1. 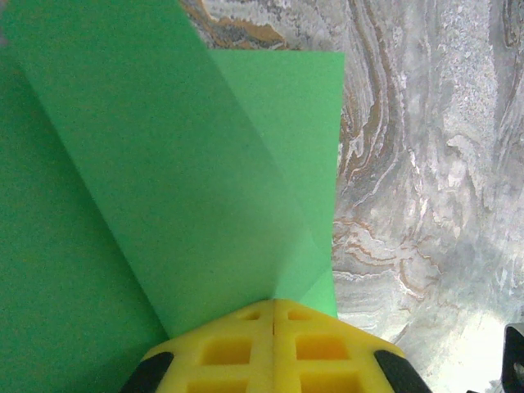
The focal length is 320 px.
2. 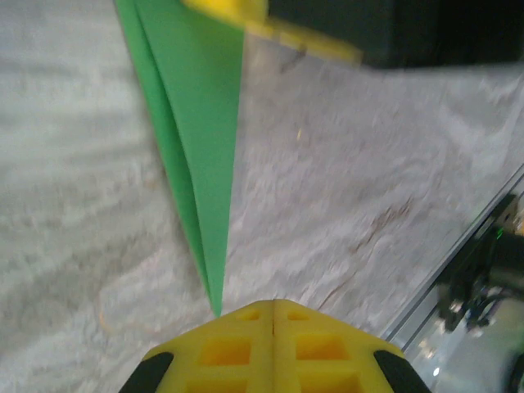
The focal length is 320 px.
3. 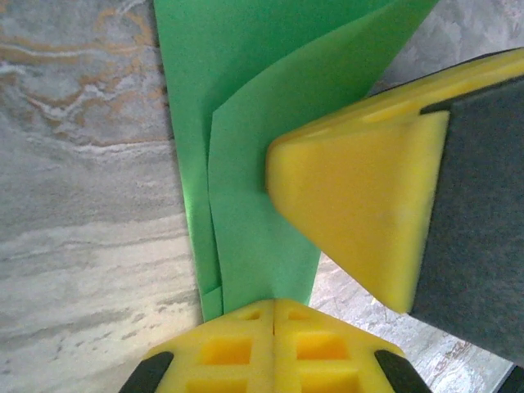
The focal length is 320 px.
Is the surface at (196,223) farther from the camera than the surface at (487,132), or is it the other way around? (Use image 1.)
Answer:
surface at (487,132)
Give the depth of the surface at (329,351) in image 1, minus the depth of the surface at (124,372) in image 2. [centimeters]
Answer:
-4.3
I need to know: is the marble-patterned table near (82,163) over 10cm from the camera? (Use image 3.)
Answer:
no
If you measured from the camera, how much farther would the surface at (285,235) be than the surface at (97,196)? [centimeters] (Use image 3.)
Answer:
2.8
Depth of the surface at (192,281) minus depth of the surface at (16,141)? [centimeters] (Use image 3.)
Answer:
2.4
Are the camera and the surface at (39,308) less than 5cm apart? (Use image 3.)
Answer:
no
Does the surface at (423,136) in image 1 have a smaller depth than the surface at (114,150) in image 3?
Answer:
no
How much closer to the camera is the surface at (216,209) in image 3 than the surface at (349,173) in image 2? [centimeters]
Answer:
10.5
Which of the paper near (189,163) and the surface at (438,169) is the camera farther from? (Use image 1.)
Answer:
surface at (438,169)
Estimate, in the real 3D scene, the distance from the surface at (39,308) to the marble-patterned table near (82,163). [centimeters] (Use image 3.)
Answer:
2.9
